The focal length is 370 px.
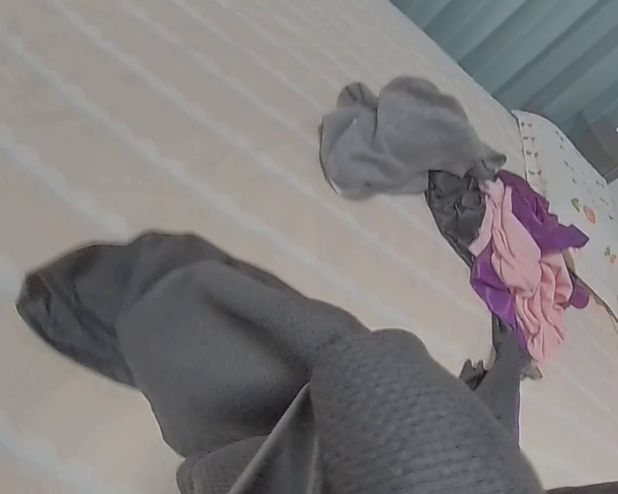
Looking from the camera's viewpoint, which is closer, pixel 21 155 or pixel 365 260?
pixel 21 155

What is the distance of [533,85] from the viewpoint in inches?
51.73

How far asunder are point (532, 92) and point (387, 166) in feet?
4.585

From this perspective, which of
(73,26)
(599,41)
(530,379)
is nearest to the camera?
(73,26)

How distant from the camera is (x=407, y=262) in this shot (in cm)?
42.6

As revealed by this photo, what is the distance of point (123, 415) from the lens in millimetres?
212

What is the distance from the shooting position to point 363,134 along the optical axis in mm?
397

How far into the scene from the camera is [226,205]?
1.068ft

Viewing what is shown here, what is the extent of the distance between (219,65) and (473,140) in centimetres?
33.6

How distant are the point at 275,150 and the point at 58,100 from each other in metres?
0.216

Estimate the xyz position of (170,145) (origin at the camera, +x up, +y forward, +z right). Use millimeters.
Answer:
(88, 319, -126)

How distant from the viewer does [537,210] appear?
47.2 cm

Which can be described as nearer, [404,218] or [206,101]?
[206,101]

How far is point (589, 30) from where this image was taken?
1.056 m

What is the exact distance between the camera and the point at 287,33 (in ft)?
1.744

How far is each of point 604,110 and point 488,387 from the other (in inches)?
62.52

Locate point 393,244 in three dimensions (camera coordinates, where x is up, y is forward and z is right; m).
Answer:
(0.002, 0.428, 0.098)

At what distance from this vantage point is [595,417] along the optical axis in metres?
0.495

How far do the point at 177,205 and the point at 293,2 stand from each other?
52.2 centimetres

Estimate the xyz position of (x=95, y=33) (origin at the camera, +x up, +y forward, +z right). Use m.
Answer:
(0.210, 0.322, -0.228)

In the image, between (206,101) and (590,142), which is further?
(590,142)

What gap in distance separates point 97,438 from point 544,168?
1022 mm

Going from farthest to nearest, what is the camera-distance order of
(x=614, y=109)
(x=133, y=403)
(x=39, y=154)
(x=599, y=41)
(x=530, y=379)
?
1. (x=614, y=109)
2. (x=599, y=41)
3. (x=530, y=379)
4. (x=39, y=154)
5. (x=133, y=403)
